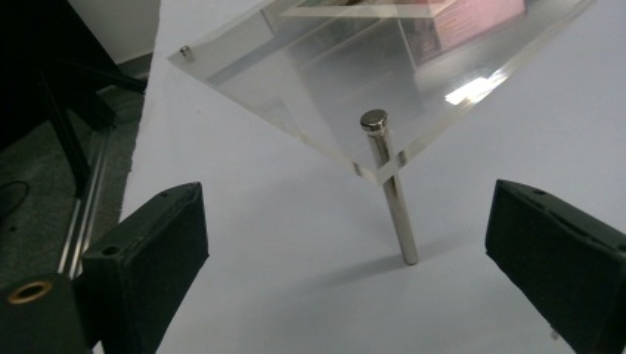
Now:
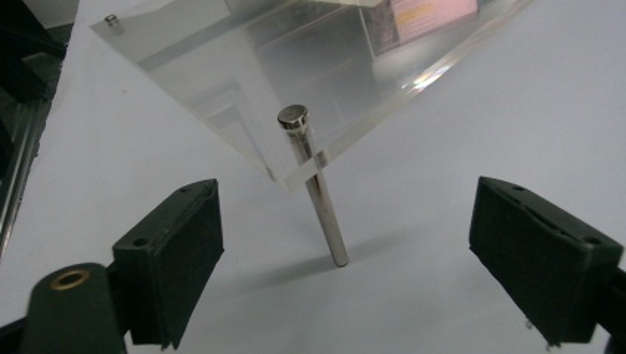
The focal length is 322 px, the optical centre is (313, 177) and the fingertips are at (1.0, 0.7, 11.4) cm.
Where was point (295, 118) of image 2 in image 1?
[377, 121]
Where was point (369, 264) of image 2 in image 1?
[439, 263]
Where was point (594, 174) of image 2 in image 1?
out of view
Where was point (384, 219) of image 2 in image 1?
[452, 219]
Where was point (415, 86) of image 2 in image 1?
[481, 89]
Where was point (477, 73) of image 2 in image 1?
[534, 74]
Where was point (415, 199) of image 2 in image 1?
[481, 200]
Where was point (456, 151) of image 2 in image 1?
[516, 153]
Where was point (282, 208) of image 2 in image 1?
[352, 210]
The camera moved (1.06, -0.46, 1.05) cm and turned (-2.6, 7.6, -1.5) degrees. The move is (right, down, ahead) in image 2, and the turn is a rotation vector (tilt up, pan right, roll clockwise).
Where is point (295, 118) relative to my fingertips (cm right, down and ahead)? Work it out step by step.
In image 1: (377, 121)
Lens distortion: small
With the camera's turn undone = (377, 121) rotated by (2.6, -7.6, 1.5) degrees = (335, 108)
Disparity in x = 335 − 295 = 40 px
Pixels from centre = 335 − 313 = 22 px
Depth = (focal length × move right − pixels from centre × move ahead) ÷ disparity = (322 × 1.06 − 22 × 1.05) ÷ 40 = (341.32 − 23.1) ÷ 40 = 318.22 ÷ 40 = 8.0 cm
Right of the camera = (x − centre x) × depth ÷ focal length = (295 − 313) × 8.0 ÷ 322 = -0.4 cm
Down from the camera = (y − centre y) × depth ÷ focal length = (118 − 177) × 8.0 ÷ 322 = -1.5 cm
From the fingertips = (right, down, depth) − fingertips = (-0.4, -1.5, 8.0) − (1.0, 0.7, 11.4) = (-1.4, -2.2, -3.4) cm
Between the fingers? no
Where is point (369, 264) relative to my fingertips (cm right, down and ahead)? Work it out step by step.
In image 1: (439, 263)
Lens distortion: small
With the camera's turn undone = (439, 263) rotated by (2.6, -7.6, 1.5) degrees = (389, 247)
Disparity in x = 389 − 369 = 20 px
Pixels from centre = 389 − 313 = 76 px
Depth = (focal length × move right − pixels from centre × move ahead) ÷ disparity = (322 × 1.06 − 76 × 1.05) ÷ 20 = (341.32 − 79.8) ÷ 20 = 261.52 ÷ 20 = 13.1 cm
Right of the camera = (x − centre x) × depth ÷ focal length = (369 − 313) × 13.1 ÷ 322 = 2.3 cm
Down from the camera = (y − centre y) × depth ÷ focal length = (264 − 177) × 13.1 ÷ 322 = 3.5 cm
From the fingertips = (right, down, depth) − fingertips = (2.3, 3.5, 13.1) − (1.0, 0.7, 11.4) = (1.3, 2.8, 1.7) cm
Between the fingers? no
